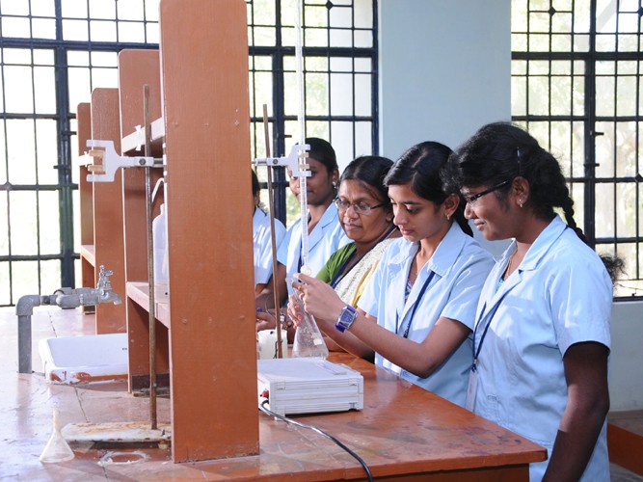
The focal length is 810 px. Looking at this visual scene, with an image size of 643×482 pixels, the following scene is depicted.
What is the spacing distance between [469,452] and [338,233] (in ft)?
6.39

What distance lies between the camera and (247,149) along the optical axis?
4.31ft

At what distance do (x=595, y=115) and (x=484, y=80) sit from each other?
1009 millimetres

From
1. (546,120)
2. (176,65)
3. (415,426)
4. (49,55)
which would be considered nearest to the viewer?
(176,65)

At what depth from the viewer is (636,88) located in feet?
19.6

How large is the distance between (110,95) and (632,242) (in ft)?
15.7

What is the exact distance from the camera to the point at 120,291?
2.36m

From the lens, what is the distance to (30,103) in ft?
16.3

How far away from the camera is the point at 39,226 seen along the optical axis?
506 cm

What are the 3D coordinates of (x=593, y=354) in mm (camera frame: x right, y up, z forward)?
(537, -224, 1617)

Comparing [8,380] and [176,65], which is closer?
[176,65]

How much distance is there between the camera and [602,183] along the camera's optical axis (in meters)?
5.99

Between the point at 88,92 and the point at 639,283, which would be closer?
the point at 88,92

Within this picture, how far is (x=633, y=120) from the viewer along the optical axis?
5.98m

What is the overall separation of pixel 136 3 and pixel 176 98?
13.5 feet

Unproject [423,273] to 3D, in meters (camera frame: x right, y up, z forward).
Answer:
(0.27, -0.08, 2.14)

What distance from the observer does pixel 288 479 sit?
4.15ft

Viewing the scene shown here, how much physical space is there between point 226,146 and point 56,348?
47.5 inches

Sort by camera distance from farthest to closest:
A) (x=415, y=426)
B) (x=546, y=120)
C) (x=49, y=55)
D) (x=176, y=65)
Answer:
1. (x=546, y=120)
2. (x=49, y=55)
3. (x=415, y=426)
4. (x=176, y=65)

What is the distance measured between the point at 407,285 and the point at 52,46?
3550 mm

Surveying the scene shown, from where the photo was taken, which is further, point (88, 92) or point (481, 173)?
point (88, 92)

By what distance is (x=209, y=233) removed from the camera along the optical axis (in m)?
1.30

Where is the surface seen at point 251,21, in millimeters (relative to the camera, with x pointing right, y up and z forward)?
(-460, 1434, 5314)
